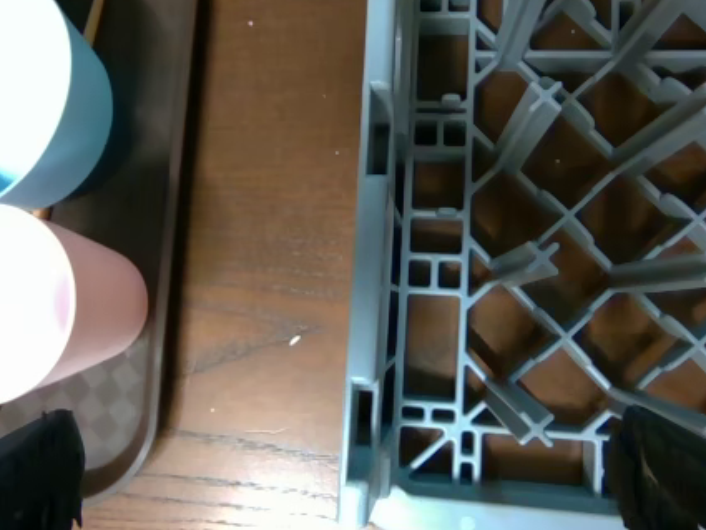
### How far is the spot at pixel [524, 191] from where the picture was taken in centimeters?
About 25.8 cm.

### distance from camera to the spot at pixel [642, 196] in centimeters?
Maybe 25.6 cm.

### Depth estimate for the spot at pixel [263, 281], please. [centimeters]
The depth is 27.4 cm.

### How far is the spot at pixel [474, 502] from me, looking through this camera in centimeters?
The depth is 22.8 cm.

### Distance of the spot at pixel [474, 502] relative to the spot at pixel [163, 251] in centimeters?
The distance is about 18.7 cm.

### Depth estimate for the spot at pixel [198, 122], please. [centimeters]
Its depth is about 28.5 cm.

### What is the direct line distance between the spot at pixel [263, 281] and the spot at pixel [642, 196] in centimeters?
I get 18.7 cm.

